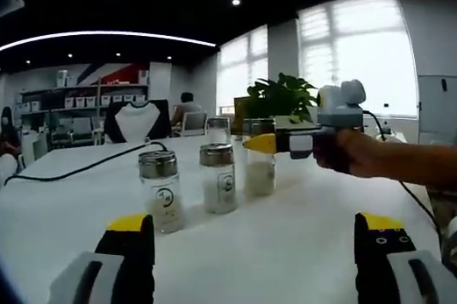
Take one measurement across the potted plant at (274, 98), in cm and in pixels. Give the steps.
Real size ≈ 36.1 cm
Edges: (248, 93), (310, 106)
Size in the image = sqrt((310 - 248)^2 + (106 - 93)^2) = 63 px
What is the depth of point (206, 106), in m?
4.65
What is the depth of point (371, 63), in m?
1.90
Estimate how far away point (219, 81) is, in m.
4.26
